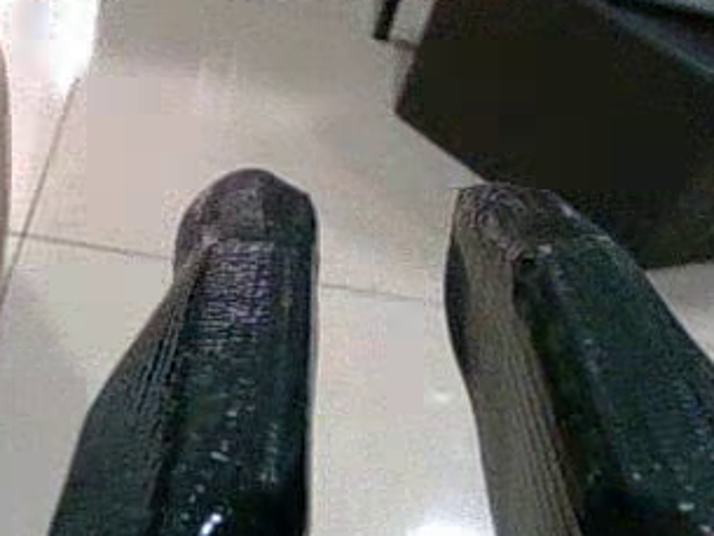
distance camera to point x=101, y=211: 103.7 cm
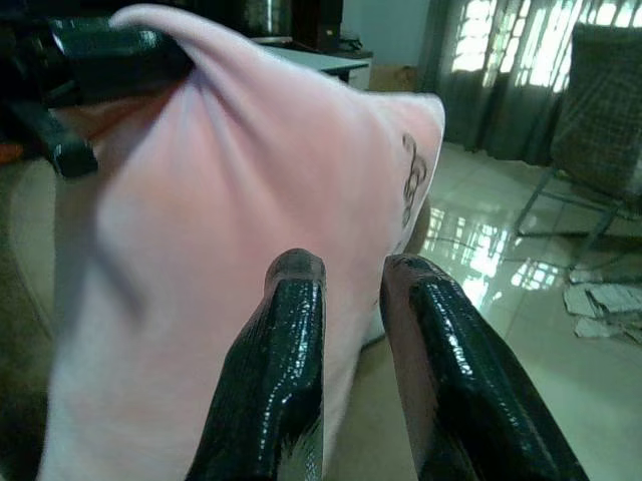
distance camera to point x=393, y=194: 25.4 cm
